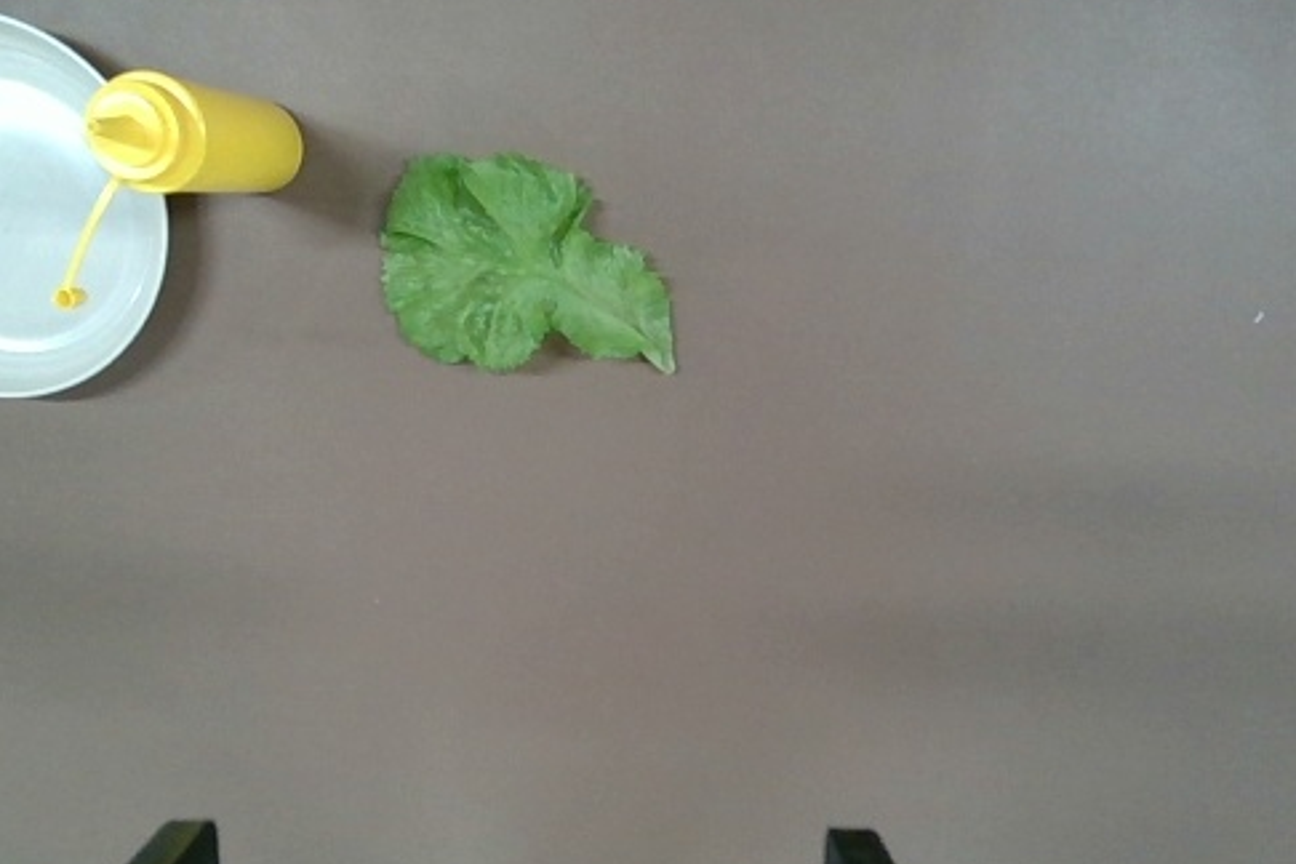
teleop here, will the green lettuce leaf located at column 494, row 260 fit between the pads at 0.083 meters open? No.
Could you estimate how far the green lettuce leaf located at column 494, row 260 is from the camera? In this image, the depth of the green lettuce leaf located at column 494, row 260 is roughly 0.55 meters.
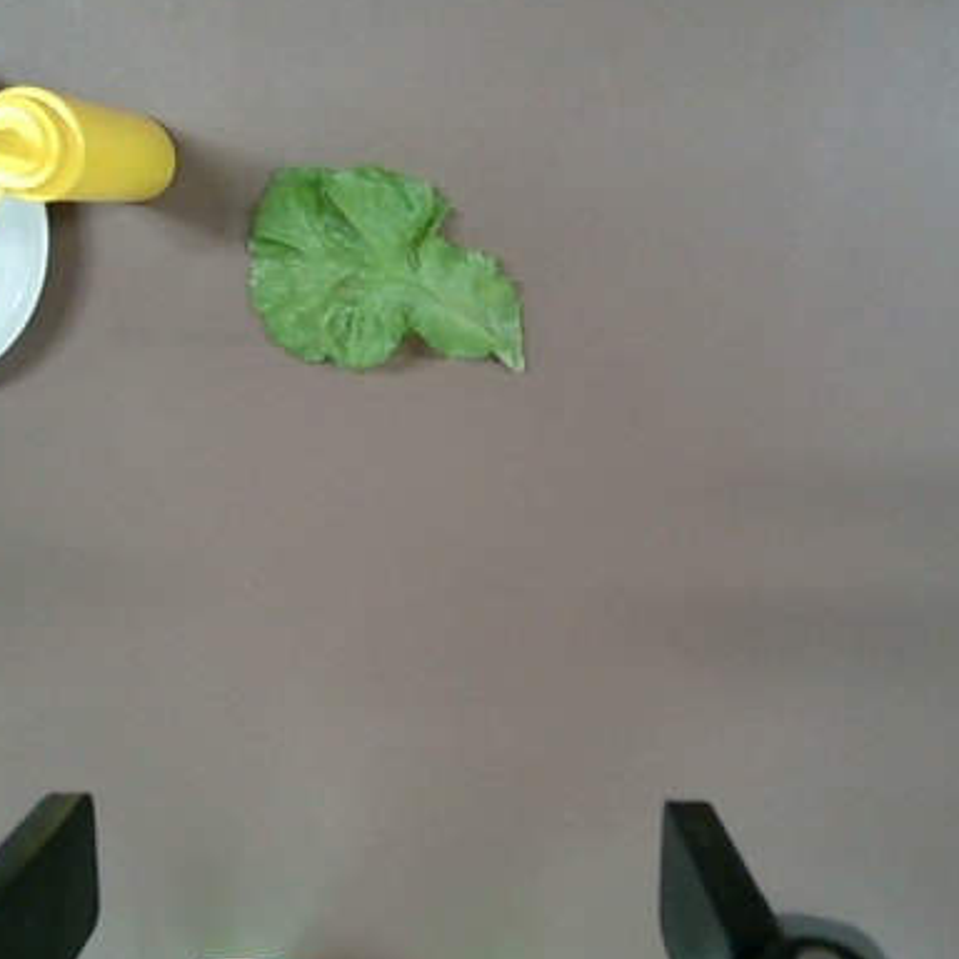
teleop here, will the lettuce leaf fit between the pads at 0.1 meters open? No.
Could you estimate how far the lettuce leaf is from the camera? In this image, the depth of the lettuce leaf is roughly 0.54 meters.
